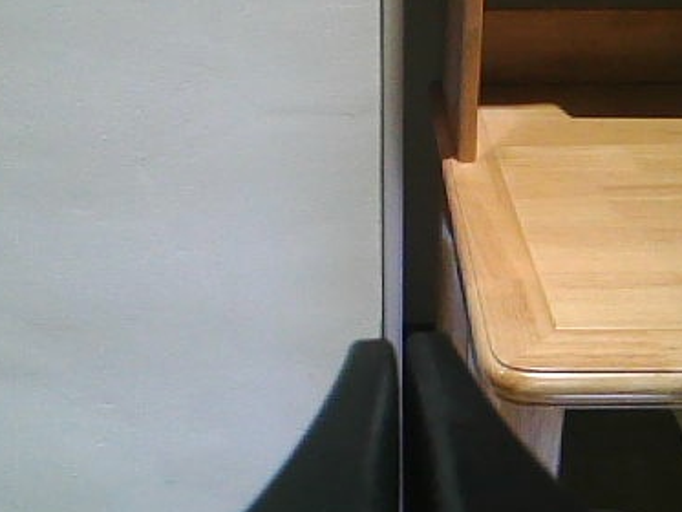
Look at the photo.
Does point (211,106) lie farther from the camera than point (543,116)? No.
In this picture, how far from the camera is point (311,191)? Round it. 78 cm.
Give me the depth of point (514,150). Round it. 78 cm.
